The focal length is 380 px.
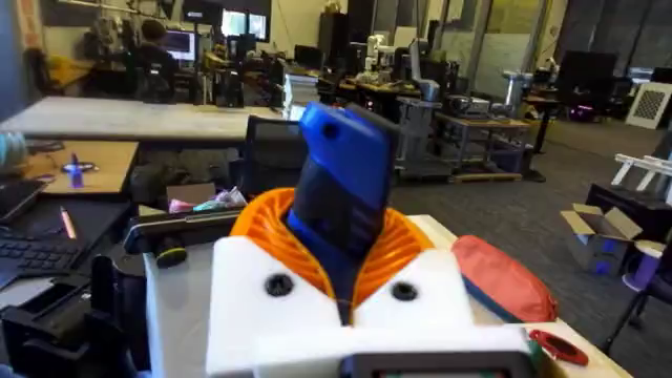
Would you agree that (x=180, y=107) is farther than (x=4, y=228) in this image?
Yes

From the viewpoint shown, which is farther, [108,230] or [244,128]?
[244,128]

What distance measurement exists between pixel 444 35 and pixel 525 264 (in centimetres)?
402.9

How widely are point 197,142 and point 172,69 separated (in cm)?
127.2

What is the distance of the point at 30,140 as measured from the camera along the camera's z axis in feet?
5.652

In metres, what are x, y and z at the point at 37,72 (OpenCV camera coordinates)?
(-2.168, -0.792, 2.740)

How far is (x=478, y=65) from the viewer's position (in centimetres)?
579.2

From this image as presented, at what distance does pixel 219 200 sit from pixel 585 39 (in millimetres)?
6875

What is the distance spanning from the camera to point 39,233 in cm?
76.5

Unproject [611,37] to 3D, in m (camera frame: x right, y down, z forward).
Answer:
(4.211, -2.278, 5.957)

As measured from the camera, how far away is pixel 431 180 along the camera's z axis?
4.454m

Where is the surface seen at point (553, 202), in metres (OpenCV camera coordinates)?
(2.366, 0.206, 4.259)

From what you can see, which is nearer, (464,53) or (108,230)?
(108,230)

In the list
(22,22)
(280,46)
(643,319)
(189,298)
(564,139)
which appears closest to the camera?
(189,298)

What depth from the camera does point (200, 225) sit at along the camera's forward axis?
275 mm

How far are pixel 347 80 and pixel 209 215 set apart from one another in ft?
16.337

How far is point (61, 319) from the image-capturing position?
1.022 ft

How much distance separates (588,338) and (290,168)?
6.244ft

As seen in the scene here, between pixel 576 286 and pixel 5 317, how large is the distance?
3072 millimetres

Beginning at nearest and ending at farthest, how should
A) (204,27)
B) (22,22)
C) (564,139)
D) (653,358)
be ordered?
1. (653,358)
2. (22,22)
3. (204,27)
4. (564,139)

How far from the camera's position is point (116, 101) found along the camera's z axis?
2666 millimetres

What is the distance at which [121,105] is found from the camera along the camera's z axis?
101.27 inches

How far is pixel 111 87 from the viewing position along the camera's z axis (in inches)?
156.48
